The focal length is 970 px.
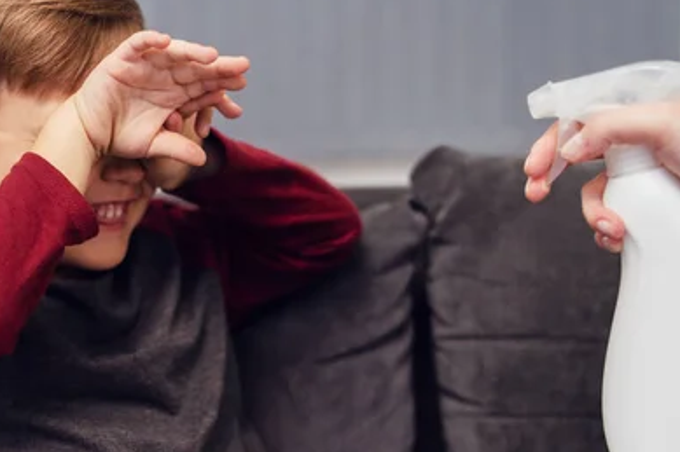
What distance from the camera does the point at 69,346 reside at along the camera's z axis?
2.80 feet

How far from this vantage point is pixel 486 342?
997 mm

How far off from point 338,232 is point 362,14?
2.58 feet

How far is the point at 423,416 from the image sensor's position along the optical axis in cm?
109

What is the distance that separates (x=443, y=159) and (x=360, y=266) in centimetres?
15

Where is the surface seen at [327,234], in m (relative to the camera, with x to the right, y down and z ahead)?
(-0.01, 0.01, 1.00)

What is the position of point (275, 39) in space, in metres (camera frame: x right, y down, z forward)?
(-0.11, -0.32, 1.69)

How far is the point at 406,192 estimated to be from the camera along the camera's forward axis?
46.6 inches

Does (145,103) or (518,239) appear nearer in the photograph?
(145,103)

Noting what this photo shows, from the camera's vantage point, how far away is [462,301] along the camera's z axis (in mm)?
1021

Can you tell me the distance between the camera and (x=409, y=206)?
3.61 feet

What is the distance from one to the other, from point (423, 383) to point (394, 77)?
2.53ft

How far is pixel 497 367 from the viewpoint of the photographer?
0.99 meters

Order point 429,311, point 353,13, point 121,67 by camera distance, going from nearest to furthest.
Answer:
1. point 121,67
2. point 429,311
3. point 353,13

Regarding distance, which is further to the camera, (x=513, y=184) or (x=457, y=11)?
(x=457, y=11)

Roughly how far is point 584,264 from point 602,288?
0.10 ft

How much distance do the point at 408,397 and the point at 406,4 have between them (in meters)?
0.89

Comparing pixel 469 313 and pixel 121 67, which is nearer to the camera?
pixel 121 67

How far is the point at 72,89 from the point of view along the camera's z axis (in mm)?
833

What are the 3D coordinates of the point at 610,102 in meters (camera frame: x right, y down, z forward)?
(0.20, -0.09, 0.71)

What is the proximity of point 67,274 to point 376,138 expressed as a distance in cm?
91

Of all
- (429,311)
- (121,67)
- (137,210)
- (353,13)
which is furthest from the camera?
(353,13)

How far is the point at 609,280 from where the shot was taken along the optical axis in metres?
0.95
